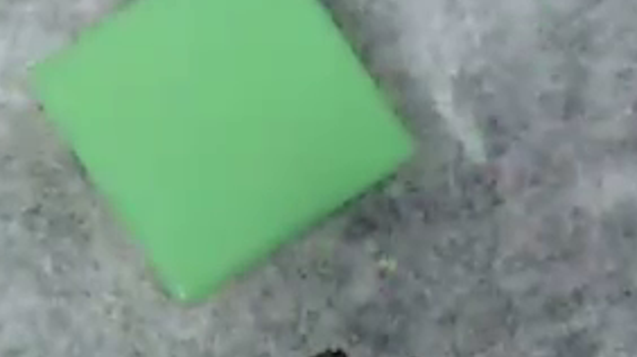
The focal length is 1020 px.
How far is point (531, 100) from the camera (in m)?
0.139
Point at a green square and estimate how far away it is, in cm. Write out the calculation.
Pixel: (217, 107)
Opposite edges: (102, 192), (341, 34)
Apparent size = sqrt((341 - 102)^2 + (192 - 34)^2) = 287 px
Actual size: about 3.6 cm
Depth = focal length * actual size / apparent size = 1020 * 3.6 / 287 = 12.8 cm
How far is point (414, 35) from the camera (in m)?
0.138
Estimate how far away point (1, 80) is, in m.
0.135
